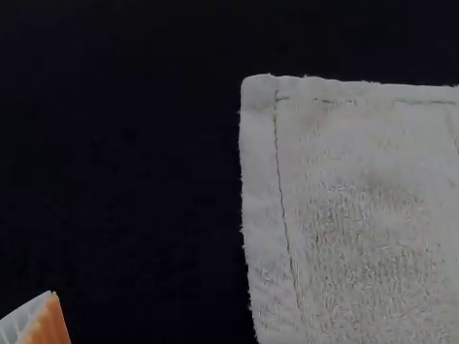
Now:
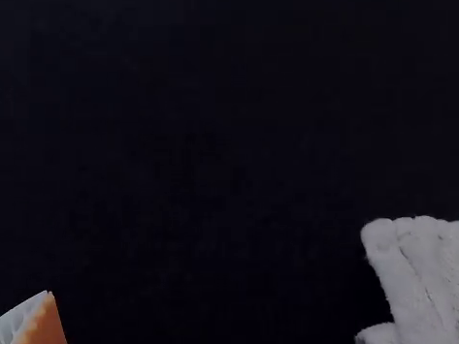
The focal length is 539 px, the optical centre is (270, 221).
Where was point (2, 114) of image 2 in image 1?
out of view
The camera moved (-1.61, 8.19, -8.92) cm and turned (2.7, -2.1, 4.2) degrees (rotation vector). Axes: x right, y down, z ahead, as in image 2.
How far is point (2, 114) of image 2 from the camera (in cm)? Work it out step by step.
In image 1: out of view, so can't triangulate
Estimated depth ≈ 25.7 cm
